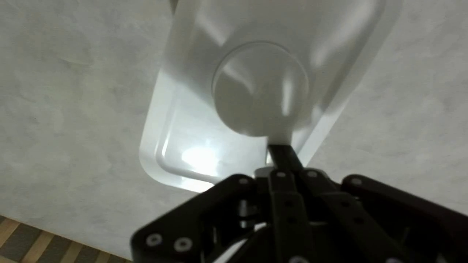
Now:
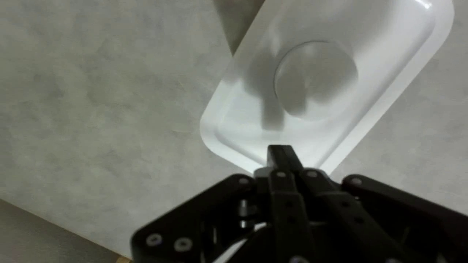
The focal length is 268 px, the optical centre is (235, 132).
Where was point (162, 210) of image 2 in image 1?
[58, 164]
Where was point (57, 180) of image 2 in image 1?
out of view
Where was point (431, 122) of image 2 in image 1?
[363, 75]
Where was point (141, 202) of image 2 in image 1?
[28, 154]
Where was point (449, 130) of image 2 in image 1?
[378, 85]
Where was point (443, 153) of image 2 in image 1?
[369, 110]
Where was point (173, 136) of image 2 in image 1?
[65, 68]
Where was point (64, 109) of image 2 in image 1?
out of view
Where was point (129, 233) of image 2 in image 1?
[15, 192]
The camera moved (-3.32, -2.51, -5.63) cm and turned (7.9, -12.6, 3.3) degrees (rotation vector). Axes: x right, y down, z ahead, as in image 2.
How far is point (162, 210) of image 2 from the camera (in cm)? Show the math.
Same point in image 1: (58, 164)
Lens distortion: small
Without the rotation = (58, 164) rotated by (-7.9, 12.6, -3.3) degrees = (132, 205)
Disparity in x = 132 − 162 = -30 px
Pixels from centre = 132 − 235 = -103 px
Depth = (focal length × move right − pixels from centre × move ahead) ÷ disparity = (268 × (-3.32) − (-103) × (-5.63)) ÷ (-30) = (-889.76 − 579.89) ÷ (-30) = -1469.65 ÷ (-30) = 49.0 cm
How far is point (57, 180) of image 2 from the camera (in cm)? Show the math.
Same point in image 1: out of view, so can't triangulate
Depth ≈ 49.3 cm
